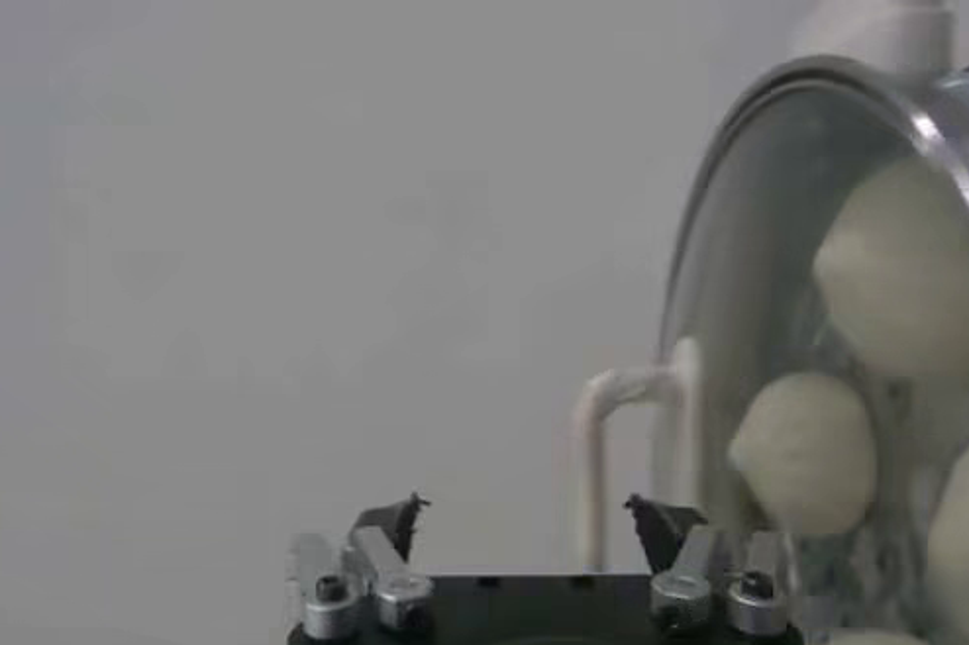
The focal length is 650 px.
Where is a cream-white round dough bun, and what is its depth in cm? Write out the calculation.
Position in the image: (805, 447)
Opposite edges: (765, 386), (858, 522)
Span in the image = sqrt((858 - 765)**2 + (522 - 386)**2) = 165 px
Actual span ~ 6.6 cm
Depth = focal length * actual span / span in the image = 650 * 6.6 / 165 = 26.0 cm
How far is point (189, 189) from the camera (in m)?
0.512
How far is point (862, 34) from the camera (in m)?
0.195
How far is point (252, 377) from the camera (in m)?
0.512
